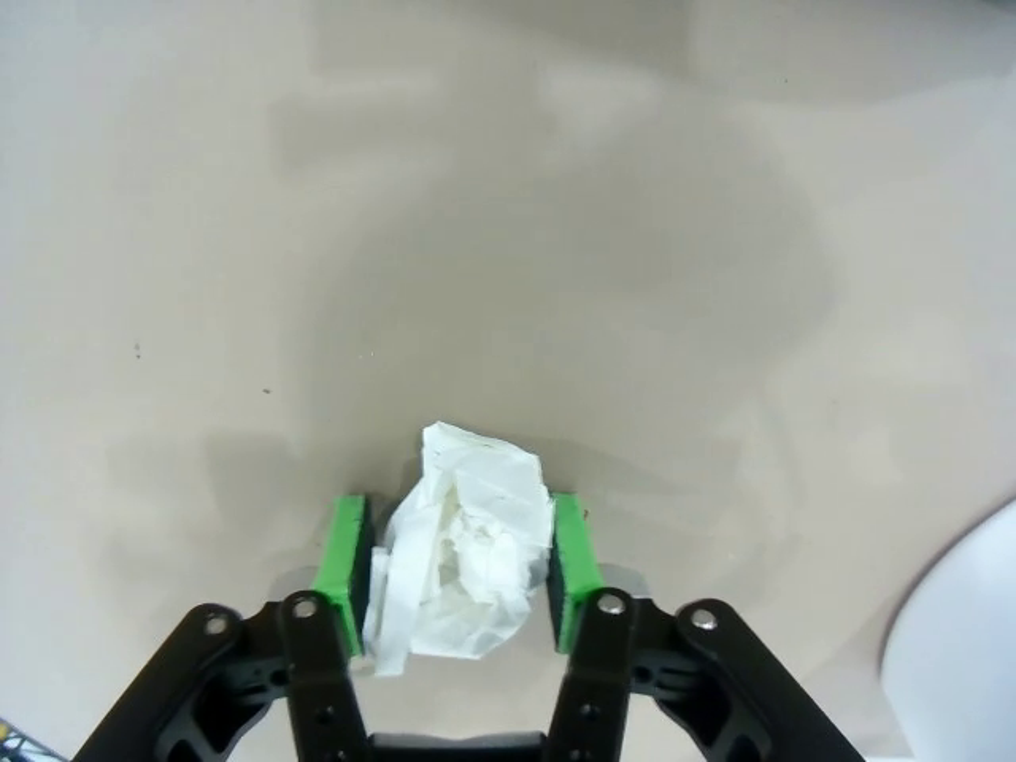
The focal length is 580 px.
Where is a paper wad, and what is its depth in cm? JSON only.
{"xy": [464, 556], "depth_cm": 12.4}
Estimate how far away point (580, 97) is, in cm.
10.4
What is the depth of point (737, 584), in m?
0.169
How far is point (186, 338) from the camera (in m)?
0.125
